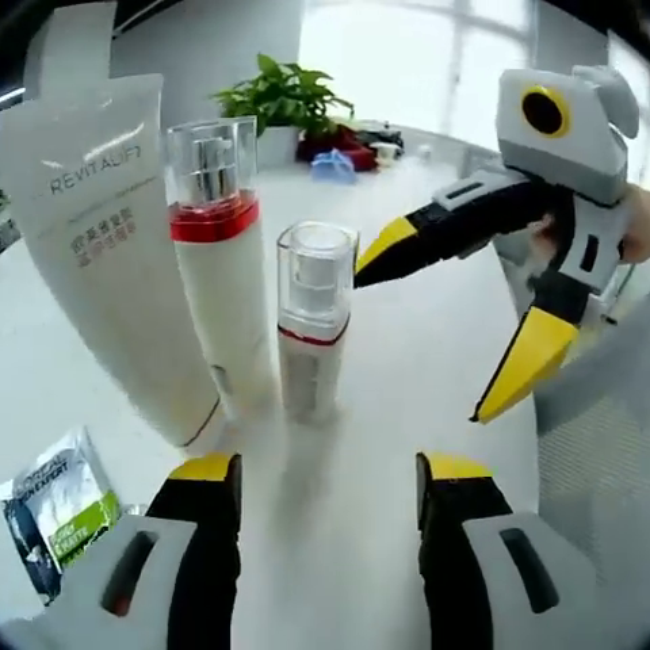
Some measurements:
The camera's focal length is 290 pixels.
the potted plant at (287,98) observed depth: 60.5 cm
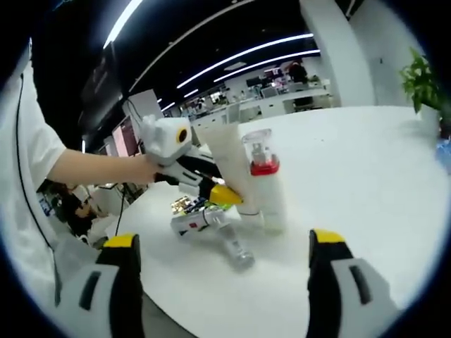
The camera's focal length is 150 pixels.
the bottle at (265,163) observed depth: 17.8 cm
